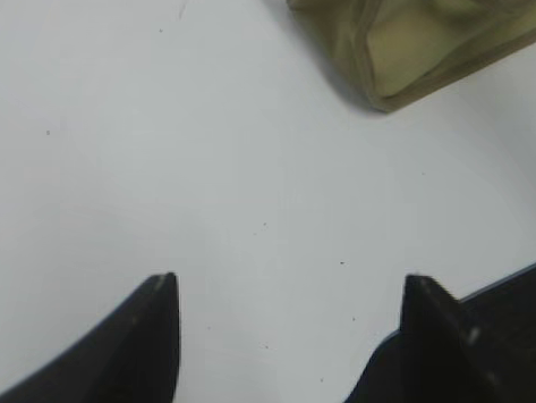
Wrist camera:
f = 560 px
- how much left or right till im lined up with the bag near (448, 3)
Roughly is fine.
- 5 in right.
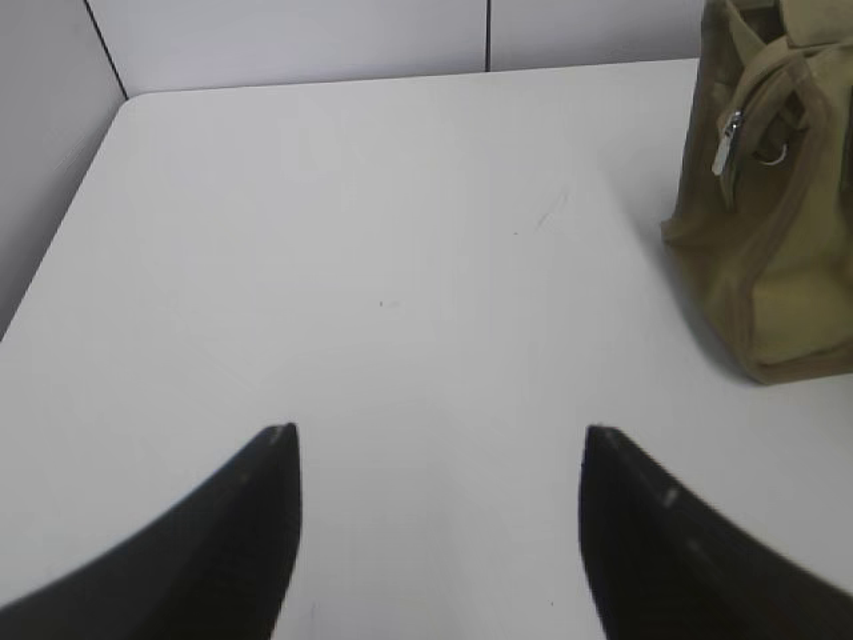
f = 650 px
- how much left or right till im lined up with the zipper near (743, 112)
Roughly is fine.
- 7 in right.
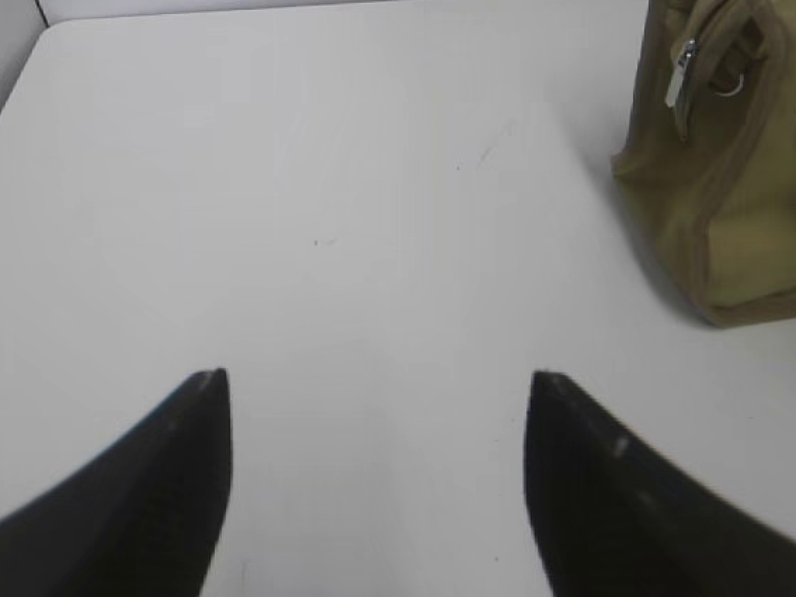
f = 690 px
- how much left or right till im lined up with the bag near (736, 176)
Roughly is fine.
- 8 in right.
